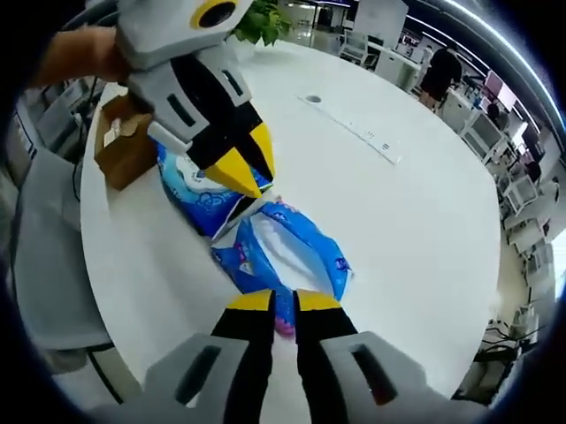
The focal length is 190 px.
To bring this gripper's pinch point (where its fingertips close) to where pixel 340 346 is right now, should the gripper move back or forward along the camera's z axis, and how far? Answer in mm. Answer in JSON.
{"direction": "back", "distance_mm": 75}

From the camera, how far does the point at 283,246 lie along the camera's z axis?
0.16m

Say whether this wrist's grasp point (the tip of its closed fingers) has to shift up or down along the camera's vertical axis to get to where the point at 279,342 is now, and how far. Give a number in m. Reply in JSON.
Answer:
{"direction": "down", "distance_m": 0.090}

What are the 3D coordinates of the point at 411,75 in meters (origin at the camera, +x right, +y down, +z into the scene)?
(2.044, -2.135, 1.851)

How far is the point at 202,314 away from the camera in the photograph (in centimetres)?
17.2

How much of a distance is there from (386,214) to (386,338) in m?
0.18

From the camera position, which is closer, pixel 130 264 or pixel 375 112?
pixel 130 264

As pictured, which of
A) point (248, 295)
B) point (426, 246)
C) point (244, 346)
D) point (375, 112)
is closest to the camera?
point (244, 346)

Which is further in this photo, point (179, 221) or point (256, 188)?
point (179, 221)

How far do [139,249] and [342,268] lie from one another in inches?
10.12

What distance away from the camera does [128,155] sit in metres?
0.21

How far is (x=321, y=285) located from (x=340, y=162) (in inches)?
8.70

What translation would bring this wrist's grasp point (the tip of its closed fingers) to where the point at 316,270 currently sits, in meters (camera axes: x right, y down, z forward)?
(0.016, -0.003, 0.023)

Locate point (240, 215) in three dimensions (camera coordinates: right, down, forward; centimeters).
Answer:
(-4.6, 0.8, 19.6)

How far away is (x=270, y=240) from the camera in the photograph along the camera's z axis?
16.2 cm

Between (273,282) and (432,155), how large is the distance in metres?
0.50

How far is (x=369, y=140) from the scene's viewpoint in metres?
0.34

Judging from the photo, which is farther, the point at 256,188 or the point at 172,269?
the point at 172,269

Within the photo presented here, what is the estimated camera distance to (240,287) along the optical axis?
17.9cm

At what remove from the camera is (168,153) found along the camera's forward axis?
0.770 feet

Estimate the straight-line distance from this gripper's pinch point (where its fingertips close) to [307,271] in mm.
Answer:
24

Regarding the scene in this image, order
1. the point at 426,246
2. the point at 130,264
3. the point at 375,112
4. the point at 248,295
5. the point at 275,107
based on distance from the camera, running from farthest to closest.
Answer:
the point at 375,112 → the point at 275,107 → the point at 426,246 → the point at 130,264 → the point at 248,295

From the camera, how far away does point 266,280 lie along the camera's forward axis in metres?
0.15

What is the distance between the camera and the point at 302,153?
0.30 m

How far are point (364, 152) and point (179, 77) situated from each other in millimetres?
325

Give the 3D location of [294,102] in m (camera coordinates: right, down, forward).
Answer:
(0.025, -0.254, 0.390)

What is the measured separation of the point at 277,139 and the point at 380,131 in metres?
0.25
